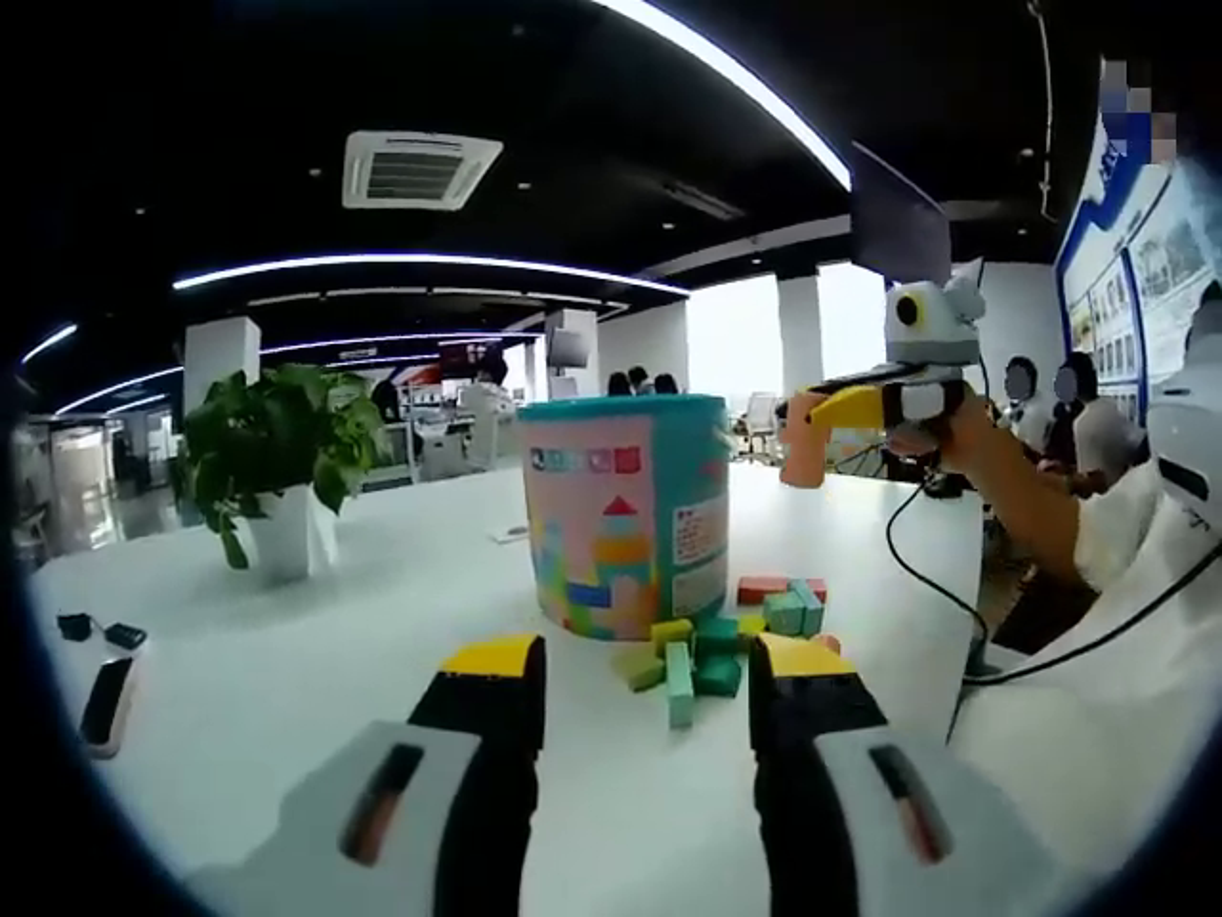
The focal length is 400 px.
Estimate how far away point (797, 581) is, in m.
0.349
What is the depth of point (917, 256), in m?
0.847
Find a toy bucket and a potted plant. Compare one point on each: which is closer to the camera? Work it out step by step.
Toy bucket: pixel (625, 472), depth ≈ 29.8 cm
Potted plant: pixel (298, 440), depth ≈ 35.8 cm
Compare the depths: 29.8 < 35.8
Answer: toy bucket
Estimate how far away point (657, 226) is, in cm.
394.0
